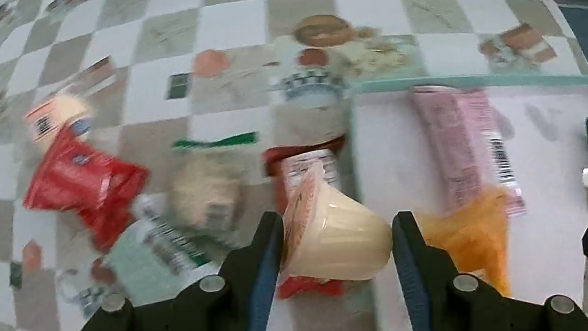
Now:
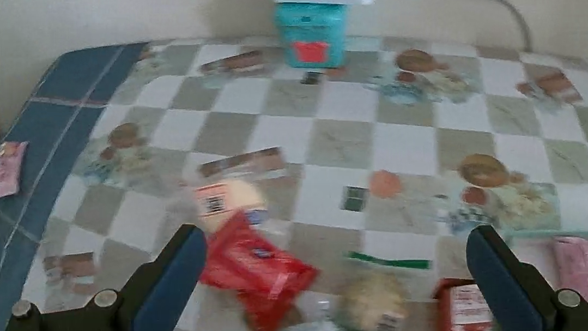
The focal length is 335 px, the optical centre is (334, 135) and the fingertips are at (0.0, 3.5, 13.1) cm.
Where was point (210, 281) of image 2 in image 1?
[47, 204]
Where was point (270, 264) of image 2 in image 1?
[91, 170]
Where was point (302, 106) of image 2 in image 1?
[132, 11]
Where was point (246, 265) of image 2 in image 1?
[70, 177]
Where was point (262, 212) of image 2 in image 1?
[86, 120]
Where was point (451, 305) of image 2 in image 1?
[285, 179]
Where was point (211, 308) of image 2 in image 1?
[65, 238]
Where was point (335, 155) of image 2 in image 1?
[160, 47]
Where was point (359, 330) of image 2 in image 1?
[189, 226]
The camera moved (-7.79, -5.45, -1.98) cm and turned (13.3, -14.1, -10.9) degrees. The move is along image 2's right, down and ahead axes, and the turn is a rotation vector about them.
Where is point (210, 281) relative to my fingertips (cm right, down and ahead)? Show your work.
Same point in image 1: (47, 204)
Lens distortion: too large to triangulate
Depth ≈ 22.8 cm
Right of the camera ≈ -9.5 cm
Down from the camera ≈ 11.3 cm
From the fingertips = (right, down, depth) - fingertips = (-9.5, 11.3, 22.8) - (0.0, 3.5, 13.1) = (-9.5, 7.8, 9.7) cm
If I closed now, would that point be between the fingertips? no
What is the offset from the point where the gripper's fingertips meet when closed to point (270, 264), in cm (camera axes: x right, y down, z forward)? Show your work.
Same point in image 1: (91, 170)
Lens distortion: too large to triangulate
Depth ≈ 23.7 cm
Right of the camera ≈ -4.9 cm
Down from the camera ≈ 9.8 cm
From the fingertips = (right, down, depth) - fingertips = (-4.9, 9.8, 23.7) - (0.0, 3.5, 13.1) = (-4.9, 6.3, 10.6) cm
If I closed now, would that point be between the fingertips? no
